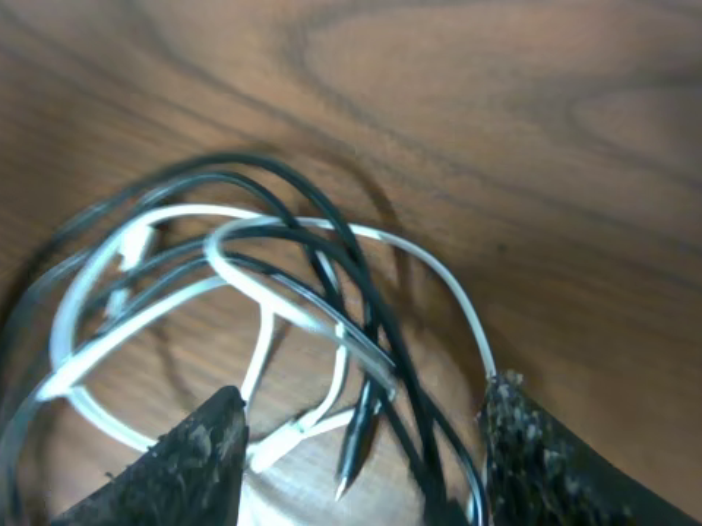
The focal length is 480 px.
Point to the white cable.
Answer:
(275, 300)

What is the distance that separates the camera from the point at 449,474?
15.9 cm

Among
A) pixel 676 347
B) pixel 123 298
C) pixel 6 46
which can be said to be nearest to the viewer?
pixel 676 347

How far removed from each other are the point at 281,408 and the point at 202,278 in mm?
60

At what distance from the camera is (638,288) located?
0.520 ft

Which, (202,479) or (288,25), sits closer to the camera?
(202,479)

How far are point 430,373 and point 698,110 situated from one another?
132 mm

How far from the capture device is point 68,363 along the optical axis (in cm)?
19.1

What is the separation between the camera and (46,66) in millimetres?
226

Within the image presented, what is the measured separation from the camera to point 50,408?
19.1 centimetres

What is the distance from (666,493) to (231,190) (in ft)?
0.60

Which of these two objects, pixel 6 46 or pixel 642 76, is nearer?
pixel 642 76

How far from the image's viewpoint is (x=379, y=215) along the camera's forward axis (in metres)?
0.18

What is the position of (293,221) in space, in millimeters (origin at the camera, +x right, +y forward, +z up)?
(-22, 184, 16)

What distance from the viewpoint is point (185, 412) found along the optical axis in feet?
0.59

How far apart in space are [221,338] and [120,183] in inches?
3.31

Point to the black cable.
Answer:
(256, 159)

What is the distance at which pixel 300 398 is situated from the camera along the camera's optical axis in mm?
173

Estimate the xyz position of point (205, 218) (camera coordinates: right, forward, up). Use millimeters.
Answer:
(-60, 194, 18)
